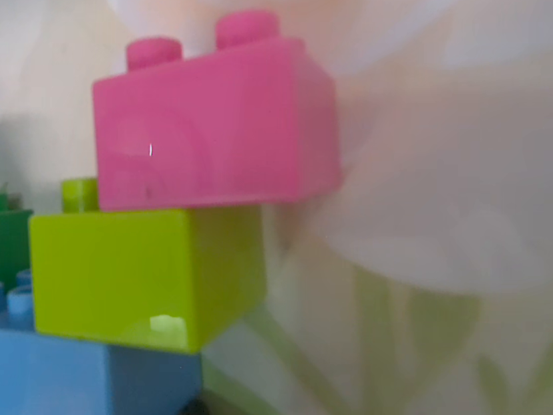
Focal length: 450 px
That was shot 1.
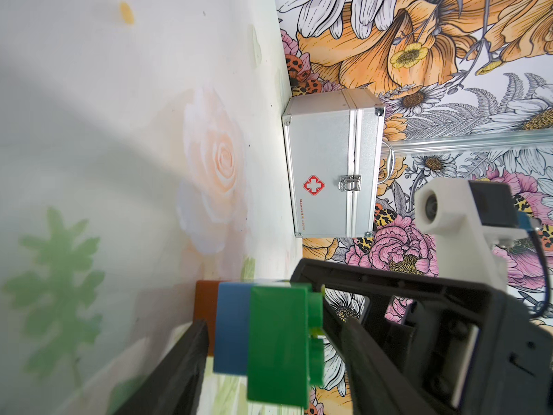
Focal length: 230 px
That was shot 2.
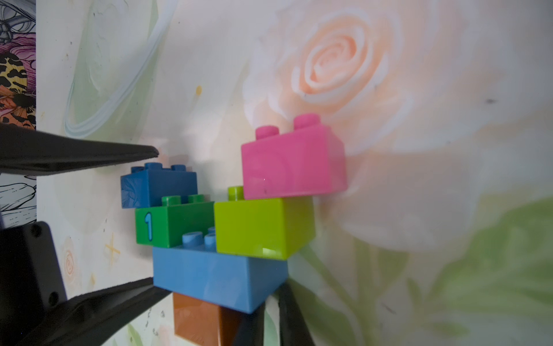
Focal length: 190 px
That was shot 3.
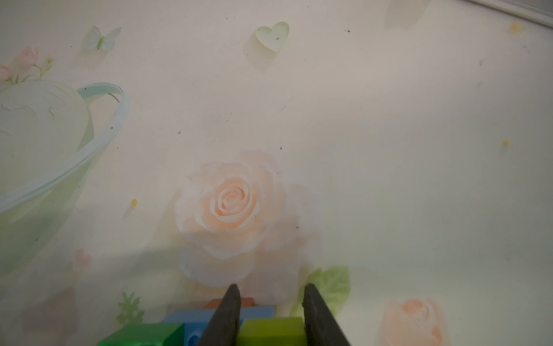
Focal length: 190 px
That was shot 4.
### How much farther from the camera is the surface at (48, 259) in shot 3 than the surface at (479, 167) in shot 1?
3.9 cm.

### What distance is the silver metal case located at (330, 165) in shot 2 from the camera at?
41.4 cm.

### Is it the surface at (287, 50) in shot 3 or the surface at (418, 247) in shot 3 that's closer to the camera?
The surface at (418, 247) in shot 3.

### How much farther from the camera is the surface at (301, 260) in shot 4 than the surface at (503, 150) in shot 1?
6.1 cm.

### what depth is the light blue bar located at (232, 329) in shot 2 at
8.4 cm.

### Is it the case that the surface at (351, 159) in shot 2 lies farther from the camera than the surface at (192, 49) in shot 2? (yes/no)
Yes.

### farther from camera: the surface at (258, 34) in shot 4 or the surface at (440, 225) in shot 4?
The surface at (258, 34) in shot 4.

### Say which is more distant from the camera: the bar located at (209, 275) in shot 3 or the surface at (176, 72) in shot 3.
The surface at (176, 72) in shot 3.

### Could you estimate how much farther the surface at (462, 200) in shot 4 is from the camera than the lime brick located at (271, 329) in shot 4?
6.2 cm.

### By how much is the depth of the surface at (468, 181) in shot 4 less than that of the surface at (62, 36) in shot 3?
13.6 cm.

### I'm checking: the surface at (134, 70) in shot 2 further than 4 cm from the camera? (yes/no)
Yes.

